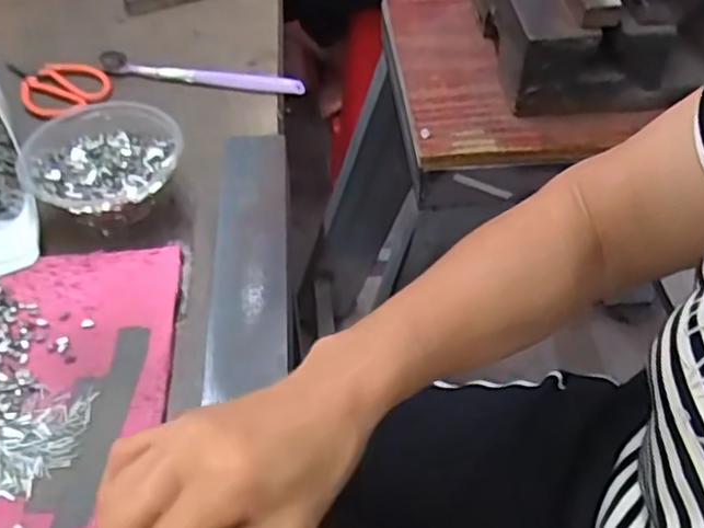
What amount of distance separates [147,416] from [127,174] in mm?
184

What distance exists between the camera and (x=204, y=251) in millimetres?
473

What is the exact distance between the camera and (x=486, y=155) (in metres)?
0.60

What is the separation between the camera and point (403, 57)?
70.0 cm

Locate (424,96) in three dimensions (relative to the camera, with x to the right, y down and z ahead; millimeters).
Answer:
(68, -158, 653)

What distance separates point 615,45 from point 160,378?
465 millimetres

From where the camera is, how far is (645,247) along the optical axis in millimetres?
393

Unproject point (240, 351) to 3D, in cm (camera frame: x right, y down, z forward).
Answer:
(-6.8, 5.3, 41.9)

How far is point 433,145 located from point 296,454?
1.235ft

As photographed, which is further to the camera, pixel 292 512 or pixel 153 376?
pixel 153 376

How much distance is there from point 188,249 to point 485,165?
0.904ft

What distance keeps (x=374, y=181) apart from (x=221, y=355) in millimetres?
600

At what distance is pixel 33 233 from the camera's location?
467 millimetres

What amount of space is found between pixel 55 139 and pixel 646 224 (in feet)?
1.31

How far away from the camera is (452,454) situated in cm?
56.6

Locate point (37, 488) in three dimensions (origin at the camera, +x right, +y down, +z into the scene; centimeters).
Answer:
(-16.2, 11.6, 35.7)

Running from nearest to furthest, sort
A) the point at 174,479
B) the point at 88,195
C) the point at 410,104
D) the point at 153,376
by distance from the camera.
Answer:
the point at 174,479, the point at 153,376, the point at 88,195, the point at 410,104

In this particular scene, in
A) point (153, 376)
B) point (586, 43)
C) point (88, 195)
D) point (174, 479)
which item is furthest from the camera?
point (586, 43)

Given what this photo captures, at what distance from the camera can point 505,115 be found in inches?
24.81

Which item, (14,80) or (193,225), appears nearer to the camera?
(193,225)

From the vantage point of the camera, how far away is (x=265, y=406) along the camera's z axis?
30.1cm

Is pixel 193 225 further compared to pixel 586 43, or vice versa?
pixel 586 43

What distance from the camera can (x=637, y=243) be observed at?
392mm
